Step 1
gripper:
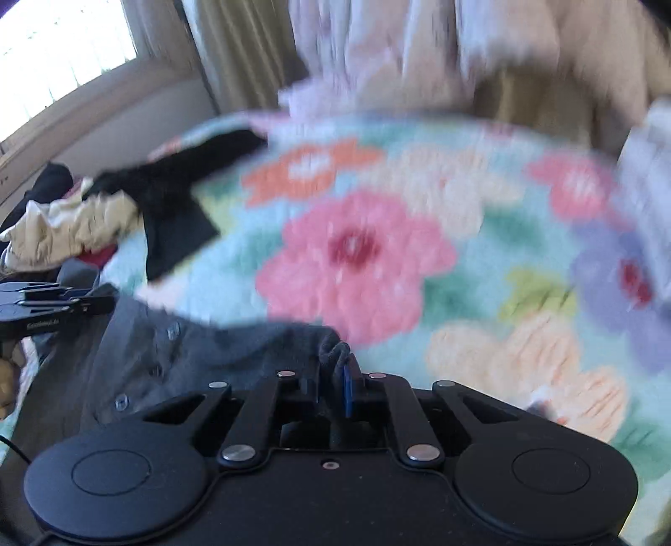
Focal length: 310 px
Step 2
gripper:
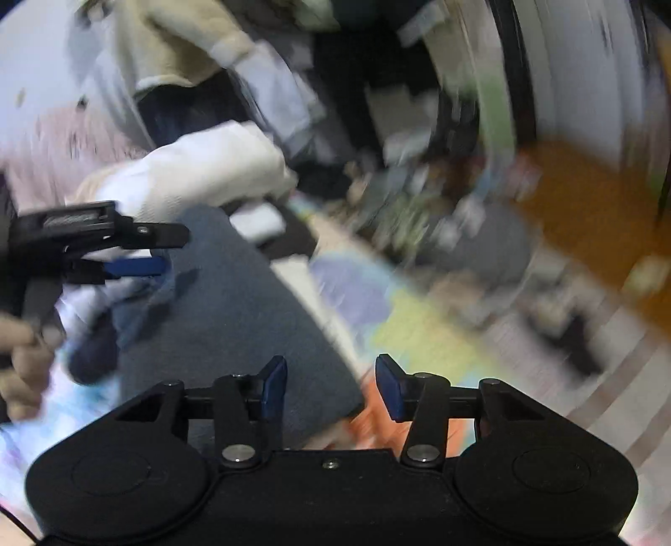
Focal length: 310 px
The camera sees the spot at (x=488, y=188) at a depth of one hundred thirty-seven centimetres.
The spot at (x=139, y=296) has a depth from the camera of twenty-seven centimetres.
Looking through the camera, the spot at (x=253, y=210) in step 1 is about thirty-three centimetres away.
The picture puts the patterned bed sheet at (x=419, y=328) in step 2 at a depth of twenty-four centimetres.
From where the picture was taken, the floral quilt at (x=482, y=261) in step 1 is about twenty-two centimetres away.
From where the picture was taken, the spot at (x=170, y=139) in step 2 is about eighty-one centimetres away.
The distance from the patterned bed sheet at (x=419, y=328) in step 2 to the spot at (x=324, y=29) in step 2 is one hundred seven centimetres.
